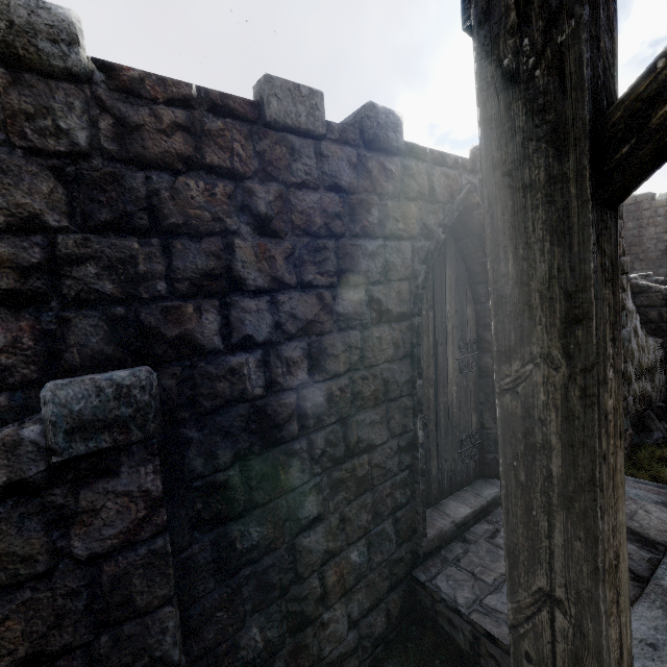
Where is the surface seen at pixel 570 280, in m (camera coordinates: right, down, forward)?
(0.65, -0.14, 0.91)

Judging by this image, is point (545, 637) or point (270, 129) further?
point (270, 129)

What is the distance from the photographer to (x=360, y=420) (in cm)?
326

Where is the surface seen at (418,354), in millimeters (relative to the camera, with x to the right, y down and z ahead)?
(958, 241, 3762)

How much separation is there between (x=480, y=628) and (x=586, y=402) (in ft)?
11.4

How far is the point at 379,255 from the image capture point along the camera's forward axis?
328cm

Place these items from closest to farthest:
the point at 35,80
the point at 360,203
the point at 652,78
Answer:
the point at 652,78 → the point at 35,80 → the point at 360,203

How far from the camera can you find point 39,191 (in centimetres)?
179

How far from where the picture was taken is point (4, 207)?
67.9 inches

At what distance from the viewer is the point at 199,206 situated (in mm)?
2283

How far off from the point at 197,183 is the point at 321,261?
1.10m

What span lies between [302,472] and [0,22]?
10.8ft

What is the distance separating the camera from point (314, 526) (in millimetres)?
2936

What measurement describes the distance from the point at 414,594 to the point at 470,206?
15.2ft

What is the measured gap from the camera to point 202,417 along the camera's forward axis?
2.31 meters

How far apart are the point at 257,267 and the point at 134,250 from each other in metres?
0.82

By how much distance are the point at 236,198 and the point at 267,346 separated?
1.12m

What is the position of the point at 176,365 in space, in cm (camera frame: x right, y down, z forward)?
(-104, 21, 220)

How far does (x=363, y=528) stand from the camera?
10.9 ft

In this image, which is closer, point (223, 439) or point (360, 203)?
point (223, 439)

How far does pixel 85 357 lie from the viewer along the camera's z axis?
1917 mm

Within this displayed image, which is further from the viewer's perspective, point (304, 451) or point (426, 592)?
point (426, 592)

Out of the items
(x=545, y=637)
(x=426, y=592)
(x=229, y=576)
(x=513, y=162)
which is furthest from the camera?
(x=426, y=592)
